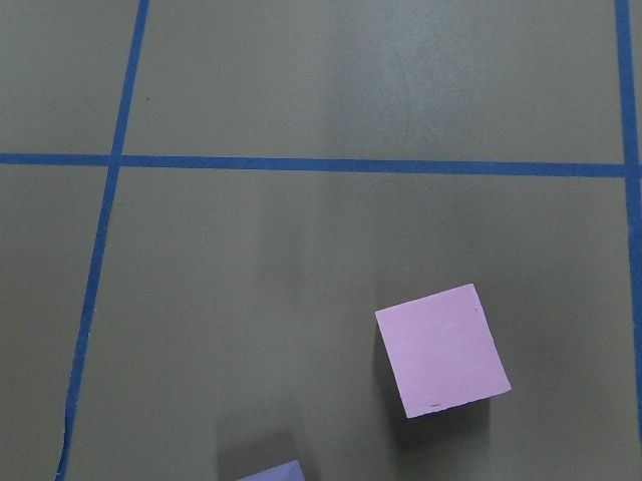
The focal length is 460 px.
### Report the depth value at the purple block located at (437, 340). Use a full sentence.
The camera sees the purple block located at (437, 340) at a depth of 26.6 cm.

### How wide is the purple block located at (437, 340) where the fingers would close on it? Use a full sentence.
The real-world width of the purple block located at (437, 340) is close to 5.9 cm.

